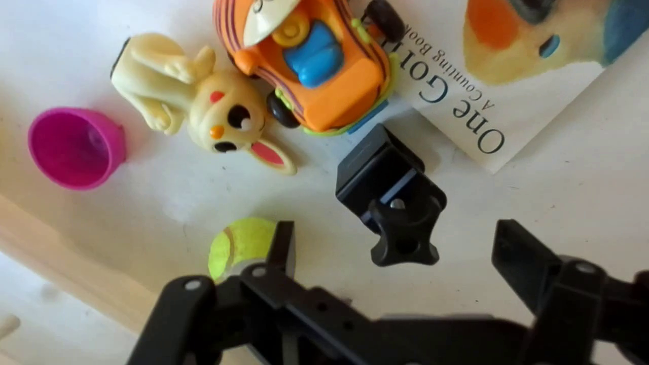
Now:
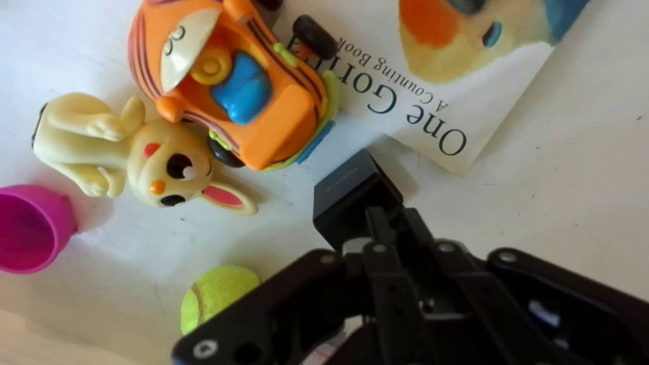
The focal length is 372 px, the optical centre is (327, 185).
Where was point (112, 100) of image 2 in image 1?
[185, 46]
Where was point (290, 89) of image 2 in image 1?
[362, 62]
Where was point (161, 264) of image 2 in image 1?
[196, 206]
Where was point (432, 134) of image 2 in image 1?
[473, 130]
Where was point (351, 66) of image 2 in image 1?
[411, 53]
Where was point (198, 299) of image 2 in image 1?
[230, 241]
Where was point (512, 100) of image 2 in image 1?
[554, 112]
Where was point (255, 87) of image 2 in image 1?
[328, 55]
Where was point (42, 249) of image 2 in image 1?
[93, 170]
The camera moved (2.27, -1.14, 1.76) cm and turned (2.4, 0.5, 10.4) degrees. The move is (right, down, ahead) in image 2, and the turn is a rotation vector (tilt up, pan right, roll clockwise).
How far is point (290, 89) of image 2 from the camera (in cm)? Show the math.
In image 1: (362, 62)
Lens distortion: small
With the camera's turn undone = (362, 62) rotated by (-2.4, -0.5, -10.4) degrees = (337, 75)
Parallax in x = 337 - 290 = 47 px
Pixels from centre = 337 - 327 = 10 px
Depth = (focal length * move right - pixels from centre * move ahead) / parallax = (372 * 2.27 - 10 * 1.76) / 47 = (844.44 - 17.6) / 47 = 826.84 / 47 = 17.6 cm
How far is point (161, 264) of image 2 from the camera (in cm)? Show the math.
In image 1: (196, 206)
Lens distortion: small
With the camera's turn undone = (196, 206) rotated by (-2.4, -0.5, -10.4) degrees = (199, 245)
Parallax in x = 199 - 161 = 38 px
Pixels from centre = 199 - 327 = -128 px
Depth = (focal length * move right - pixels from centre * move ahead) / parallax = (372 * 2.27 - (-128) * 1.76) / 38 = (844.44 - (-225.28)) / 38 = 1069.72 / 38 = 28.2 cm
